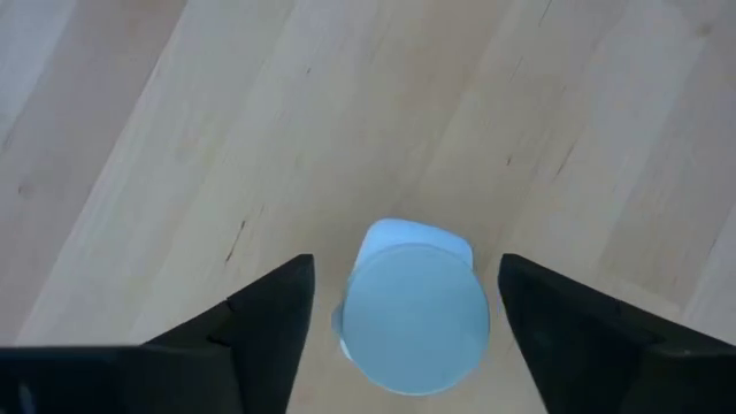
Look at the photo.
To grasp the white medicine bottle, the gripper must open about 4 centimeters.
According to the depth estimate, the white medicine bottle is 9 centimeters from the camera.
